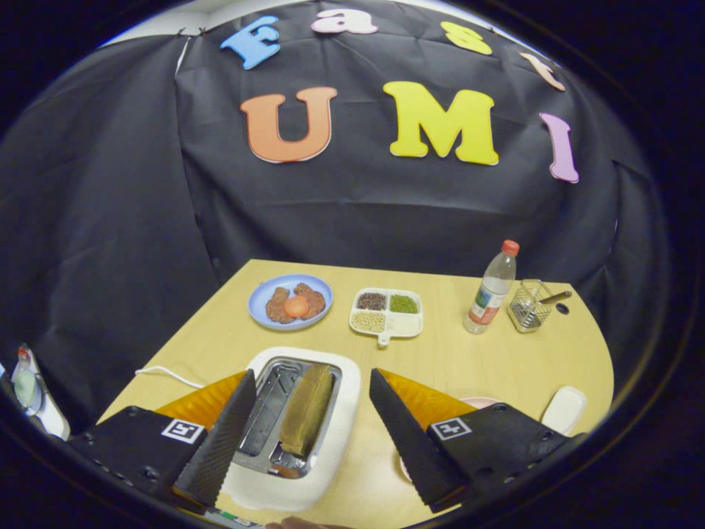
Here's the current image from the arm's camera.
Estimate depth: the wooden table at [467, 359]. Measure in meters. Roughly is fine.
0.40 m.
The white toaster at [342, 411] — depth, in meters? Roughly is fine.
0.17 m.
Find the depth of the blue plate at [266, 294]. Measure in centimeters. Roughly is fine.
57 cm.
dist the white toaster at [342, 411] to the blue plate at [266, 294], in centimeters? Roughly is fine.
46 cm.
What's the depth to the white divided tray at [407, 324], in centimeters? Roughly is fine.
49 cm.
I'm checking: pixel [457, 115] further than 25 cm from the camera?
Yes.
